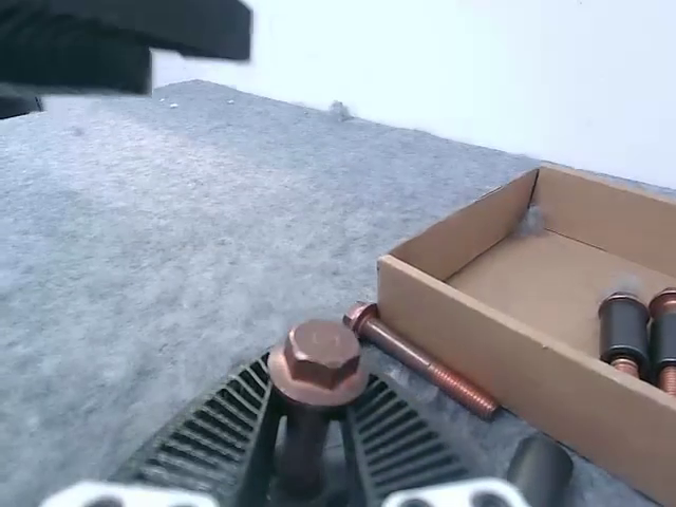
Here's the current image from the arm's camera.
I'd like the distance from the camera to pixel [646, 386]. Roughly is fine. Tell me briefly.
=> It's about 144 mm away.
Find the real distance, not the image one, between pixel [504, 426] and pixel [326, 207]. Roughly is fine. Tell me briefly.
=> Estimated: 204 mm.
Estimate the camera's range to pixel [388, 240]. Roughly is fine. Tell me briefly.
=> Pixel [388, 240] sits about 302 mm away.
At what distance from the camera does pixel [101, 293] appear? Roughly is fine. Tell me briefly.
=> It's about 248 mm away.
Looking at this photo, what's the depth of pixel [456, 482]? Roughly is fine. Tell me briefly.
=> Pixel [456, 482] sits about 80 mm away.
